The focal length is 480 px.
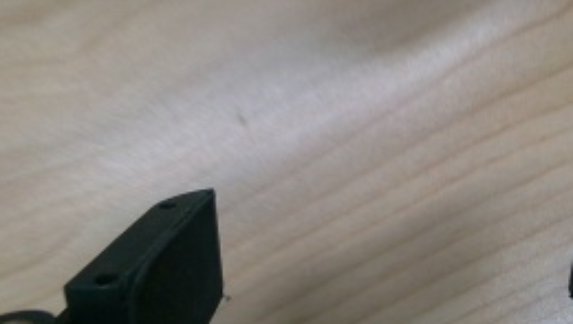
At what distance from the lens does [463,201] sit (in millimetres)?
125

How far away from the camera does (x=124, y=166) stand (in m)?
0.139

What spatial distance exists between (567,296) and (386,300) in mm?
49

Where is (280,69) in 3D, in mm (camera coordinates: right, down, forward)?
(-1, -26, 140)

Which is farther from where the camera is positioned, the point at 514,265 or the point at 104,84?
the point at 104,84

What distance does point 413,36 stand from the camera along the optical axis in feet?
0.450

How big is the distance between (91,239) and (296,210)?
0.183 feet

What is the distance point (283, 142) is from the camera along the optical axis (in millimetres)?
135

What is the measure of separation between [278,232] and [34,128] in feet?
0.246

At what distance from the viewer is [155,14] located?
5.82 inches

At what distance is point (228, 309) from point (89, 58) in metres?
0.082

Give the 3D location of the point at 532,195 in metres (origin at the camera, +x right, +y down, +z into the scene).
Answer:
(0.067, 0.009, 0.123)

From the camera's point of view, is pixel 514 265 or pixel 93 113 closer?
pixel 514 265

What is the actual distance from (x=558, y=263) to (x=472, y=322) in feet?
0.094

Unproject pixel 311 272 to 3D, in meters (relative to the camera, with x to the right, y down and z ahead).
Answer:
(0.007, 0.029, 0.126)

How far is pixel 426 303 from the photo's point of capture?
4.76 inches

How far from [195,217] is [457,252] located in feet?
0.236

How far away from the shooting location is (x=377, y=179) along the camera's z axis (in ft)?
0.425

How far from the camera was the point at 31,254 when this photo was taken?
0.137 m

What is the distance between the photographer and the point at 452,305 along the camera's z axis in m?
0.120

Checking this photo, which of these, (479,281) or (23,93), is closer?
(479,281)
